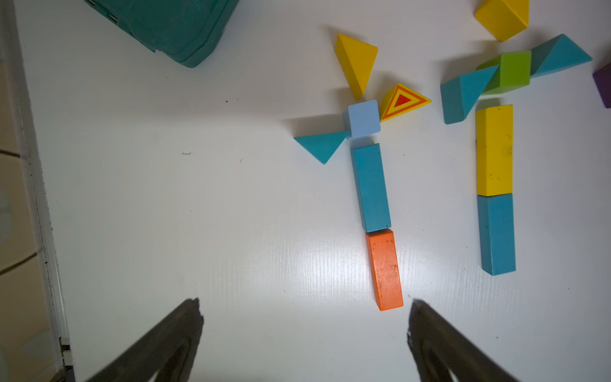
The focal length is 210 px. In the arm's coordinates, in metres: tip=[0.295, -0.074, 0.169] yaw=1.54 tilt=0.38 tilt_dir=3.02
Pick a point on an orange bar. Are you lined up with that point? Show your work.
Orange bar: at (380, 239)
Where the gripper would land: (300, 222)
Gap right in the image ≈ 0.092 m
Gap up in the image ≈ -0.016 m
Image right, in the arm's axes = (cos(yaw), sin(yaw)) = (cos(1.54), sin(1.54)) = (0.031, 1.000)
Image up, in the arm's axes = (-sin(yaw), cos(yaw)) = (-1.000, 0.031)
Move = gap right · image right + gap up · image up = 0.092 · (0.031, 1.000) + (-0.016) · (-1.000, 0.031) = (0.019, 0.092) m
New position = tip + move = (0.295, -0.074) + (0.019, 0.092) = (0.314, 0.018) m
Distance to move = √(0.019² + 0.092²) = 0.094 m
Lined up (within 0.02 m)? 0.094 ≥ 0.02, so no
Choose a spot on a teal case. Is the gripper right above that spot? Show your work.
Teal case: at (179, 28)
Where the gripper would land: (300, 222)
Gap right in the image ≈ -0.101 m
Gap up in the image ≈ 0.169 m
Image right, in the arm's axes = (cos(yaw), sin(yaw)) = (cos(1.54), sin(1.54)) = (0.031, 1.000)
Image up, in the arm's axes = (-sin(yaw), cos(yaw)) = (-1.000, 0.031)
Move = gap right · image right + gap up · image up = -0.101 · (0.031, 1.000) + 0.169 · (-1.000, 0.031) = (-0.172, -0.096) m
New position = tip + move = (0.295, -0.074) + (-0.172, -0.096) = (0.123, -0.170) m
Distance to move = √((-0.172)² + (-0.096)²) = 0.197 m
Lined up (within 0.02 m)? 0.197 ≥ 0.02, so no
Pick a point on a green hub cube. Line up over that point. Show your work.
Green hub cube: at (512, 77)
Where the gripper would land: (300, 222)
Gap right in the image ≈ 0.208 m
Gap up in the image ≈ 0.142 m
Image right, in the arm's axes = (cos(yaw), sin(yaw)) = (cos(1.54), sin(1.54)) = (0.031, 1.000)
Image up, in the arm's axes = (-sin(yaw), cos(yaw)) = (-1.000, 0.031)
Move = gap right · image right + gap up · image up = 0.208 · (0.031, 1.000) + 0.142 · (-1.000, 0.031) = (-0.136, 0.212) m
New position = tip + move = (0.295, -0.074) + (-0.136, 0.212) = (0.159, 0.138) m
Distance to move = √((-0.136)² + 0.212²) = 0.252 m
Lined up to begin with (within 0.02 m)? 0.252 ≥ 0.02, so no
